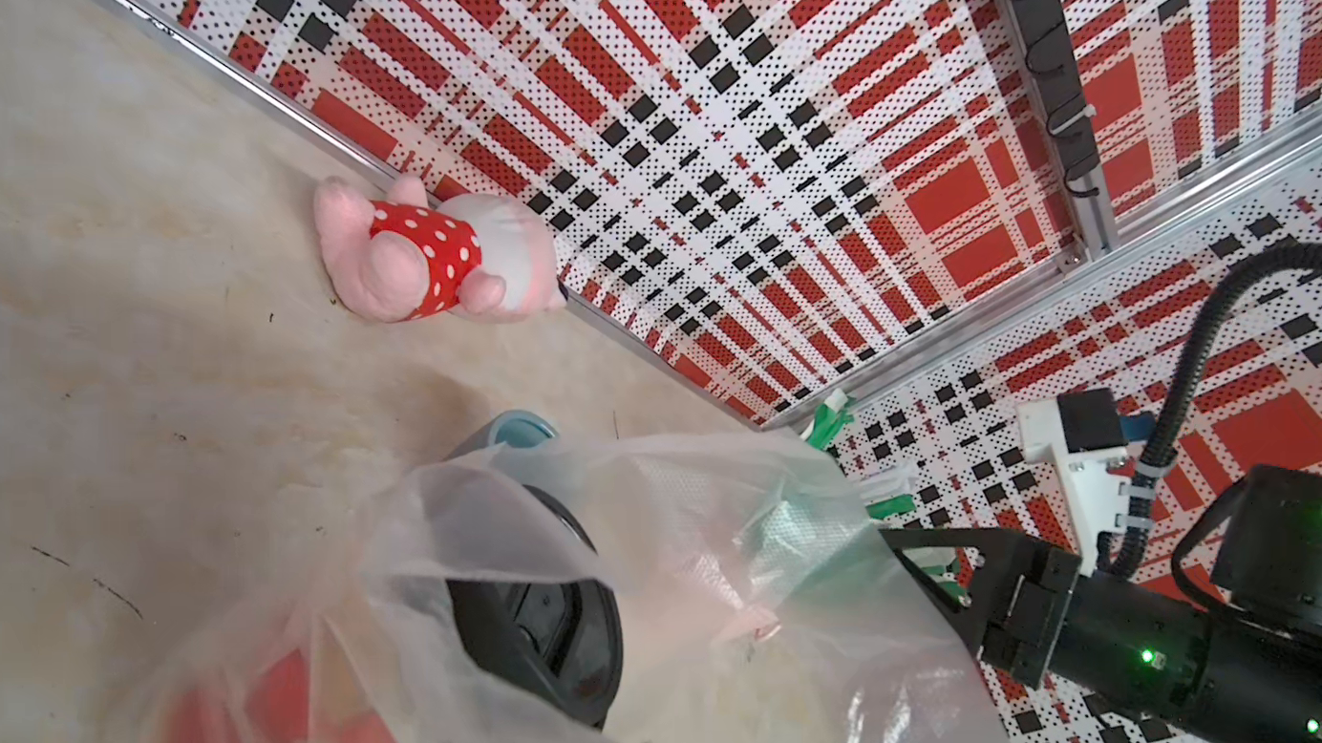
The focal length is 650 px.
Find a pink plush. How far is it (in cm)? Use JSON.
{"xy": [463, 258], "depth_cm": 44.0}
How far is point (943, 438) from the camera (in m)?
0.82
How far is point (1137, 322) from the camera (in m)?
0.72
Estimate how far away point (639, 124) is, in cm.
58.3
